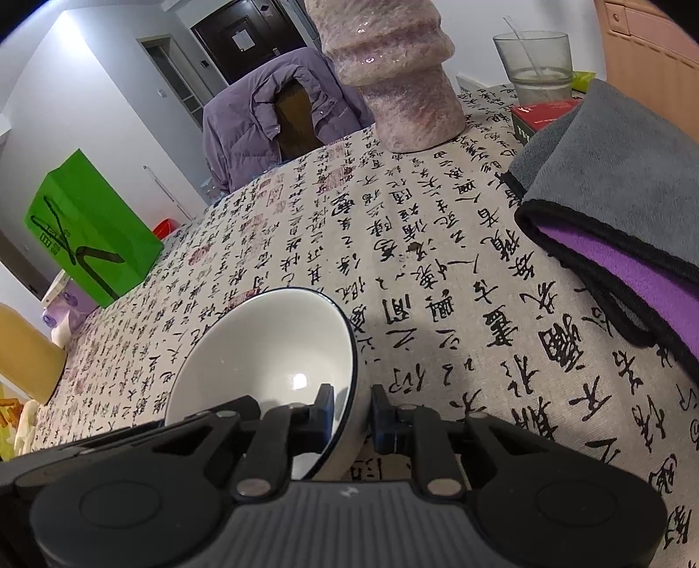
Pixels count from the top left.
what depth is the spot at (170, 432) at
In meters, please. 0.075 metres or so.
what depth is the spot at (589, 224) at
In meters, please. 0.124 metres or so.
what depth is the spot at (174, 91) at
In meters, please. 2.442 metres or so.
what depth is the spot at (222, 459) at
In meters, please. 0.071 metres or so.
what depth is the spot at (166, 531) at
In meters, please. 0.039 metres or so.
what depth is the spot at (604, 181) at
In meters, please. 0.122 metres or so.
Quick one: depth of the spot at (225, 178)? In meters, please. It's about 1.031 metres away.
